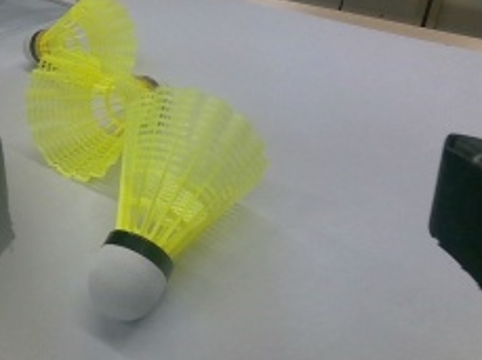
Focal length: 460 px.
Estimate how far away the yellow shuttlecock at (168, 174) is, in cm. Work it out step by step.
Physical size ≈ 7.5 cm
Endpoints: (93, 265), (226, 105)
Apparent size = √((226 − 93)² + (265 − 105)²) = 208 px
Distance from the camera = focal length × physical size / apparent size = 460 × 7.5 / 208 = 16.6 cm
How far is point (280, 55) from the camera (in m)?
0.36
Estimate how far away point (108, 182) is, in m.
0.22
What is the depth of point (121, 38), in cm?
32.4
